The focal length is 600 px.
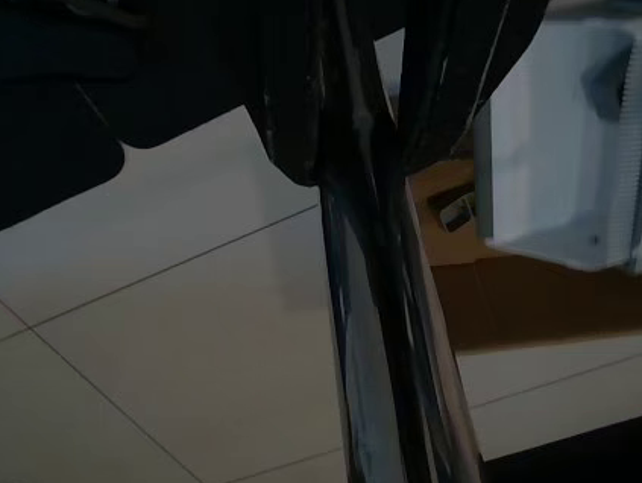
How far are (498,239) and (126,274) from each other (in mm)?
534

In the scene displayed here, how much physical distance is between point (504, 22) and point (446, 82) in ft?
0.03

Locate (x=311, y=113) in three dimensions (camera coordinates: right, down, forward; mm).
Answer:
(-1, -18, 85)

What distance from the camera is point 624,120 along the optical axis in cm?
42.5

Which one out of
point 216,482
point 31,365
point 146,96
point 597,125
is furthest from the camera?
point 216,482

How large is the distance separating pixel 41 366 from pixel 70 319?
0.385 feet

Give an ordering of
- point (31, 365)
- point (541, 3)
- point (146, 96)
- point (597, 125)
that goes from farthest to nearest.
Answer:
point (31, 365), point (146, 96), point (597, 125), point (541, 3)

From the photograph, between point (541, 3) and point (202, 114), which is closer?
point (541, 3)

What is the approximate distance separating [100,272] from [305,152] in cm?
79.0

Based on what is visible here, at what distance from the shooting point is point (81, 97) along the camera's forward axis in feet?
2.17

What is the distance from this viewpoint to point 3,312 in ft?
2.79

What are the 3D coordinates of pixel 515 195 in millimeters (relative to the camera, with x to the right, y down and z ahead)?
(151, -36, 470)

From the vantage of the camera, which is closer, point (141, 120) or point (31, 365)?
point (141, 120)

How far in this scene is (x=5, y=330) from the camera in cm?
86.9

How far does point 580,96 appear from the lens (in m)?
0.42

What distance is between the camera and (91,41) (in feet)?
1.96

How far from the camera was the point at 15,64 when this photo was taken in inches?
24.00

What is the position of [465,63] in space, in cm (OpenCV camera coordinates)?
(1.8, -2.2, 7.4)

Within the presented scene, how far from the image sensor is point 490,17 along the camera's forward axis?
2.67 inches

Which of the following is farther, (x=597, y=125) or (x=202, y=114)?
(x=202, y=114)

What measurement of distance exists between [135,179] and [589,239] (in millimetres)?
517

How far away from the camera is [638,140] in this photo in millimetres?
430
